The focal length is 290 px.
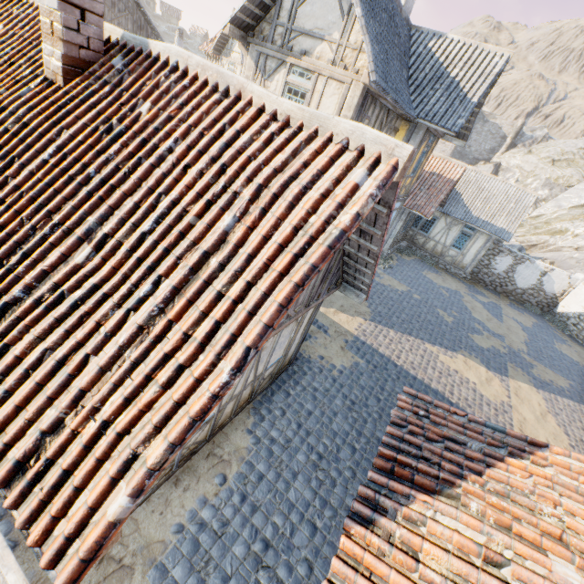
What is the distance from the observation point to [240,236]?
2717mm

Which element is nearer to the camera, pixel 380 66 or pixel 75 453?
pixel 75 453

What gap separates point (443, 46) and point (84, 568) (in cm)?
1647

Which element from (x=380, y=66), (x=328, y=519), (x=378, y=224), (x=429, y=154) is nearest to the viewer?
(x=378, y=224)

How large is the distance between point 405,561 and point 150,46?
6.49 m

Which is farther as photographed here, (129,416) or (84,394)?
(84,394)

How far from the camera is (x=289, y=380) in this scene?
26.1 feet

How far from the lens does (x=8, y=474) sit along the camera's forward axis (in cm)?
225

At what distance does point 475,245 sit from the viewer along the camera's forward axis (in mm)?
19812

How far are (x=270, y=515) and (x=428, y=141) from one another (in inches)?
558

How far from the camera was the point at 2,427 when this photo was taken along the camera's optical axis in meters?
2.40

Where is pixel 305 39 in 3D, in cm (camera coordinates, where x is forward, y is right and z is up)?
(816, 37, 705)

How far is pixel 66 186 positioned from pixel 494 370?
14.6 metres

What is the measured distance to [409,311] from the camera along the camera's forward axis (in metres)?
13.7

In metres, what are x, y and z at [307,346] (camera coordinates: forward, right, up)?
(9.33, 0.48, -1.73)

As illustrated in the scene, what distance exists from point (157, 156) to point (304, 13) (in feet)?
26.1

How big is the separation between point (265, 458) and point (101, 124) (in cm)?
630

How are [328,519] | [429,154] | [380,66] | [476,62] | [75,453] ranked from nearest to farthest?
[75,453], [328,519], [380,66], [476,62], [429,154]

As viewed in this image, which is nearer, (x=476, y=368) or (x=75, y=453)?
(x=75, y=453)

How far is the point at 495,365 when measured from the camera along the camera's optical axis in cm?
1236

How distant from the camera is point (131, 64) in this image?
13.1 ft

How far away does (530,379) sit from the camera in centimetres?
1241

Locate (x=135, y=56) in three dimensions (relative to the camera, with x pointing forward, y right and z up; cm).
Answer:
(399, -214, 322)
